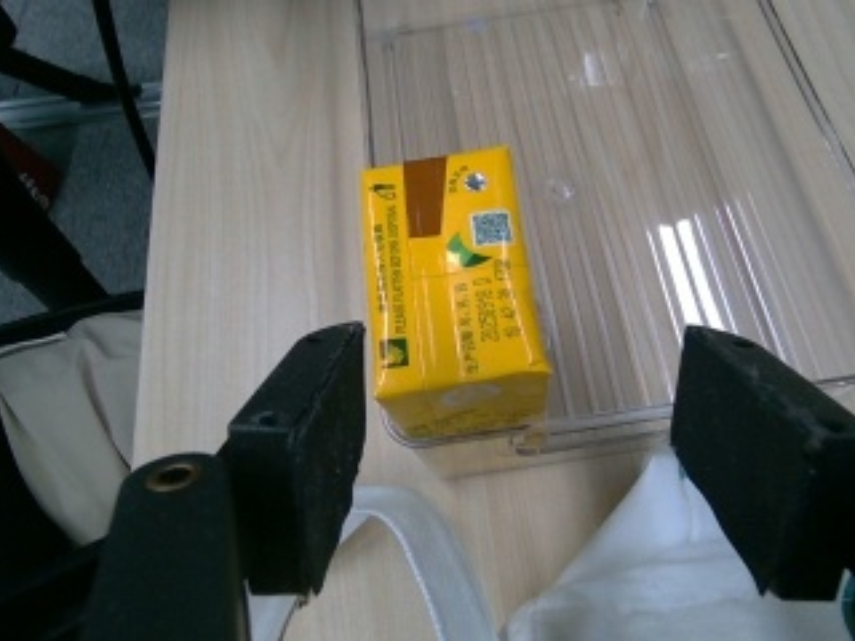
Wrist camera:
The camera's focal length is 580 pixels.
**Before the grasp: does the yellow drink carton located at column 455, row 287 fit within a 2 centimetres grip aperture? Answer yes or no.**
no

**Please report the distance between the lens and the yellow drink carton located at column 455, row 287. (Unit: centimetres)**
13.7

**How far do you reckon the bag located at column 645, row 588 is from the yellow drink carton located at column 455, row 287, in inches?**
4.3

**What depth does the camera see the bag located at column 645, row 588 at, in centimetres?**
17.0

